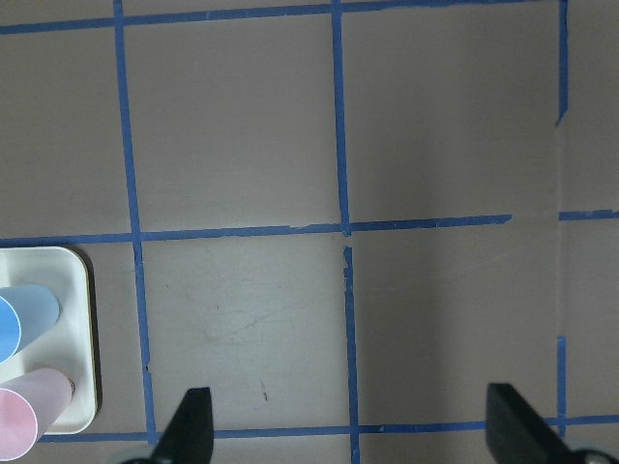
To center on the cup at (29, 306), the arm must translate left.
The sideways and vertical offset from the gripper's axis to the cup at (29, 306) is 30.8 cm left and 5.3 cm down.
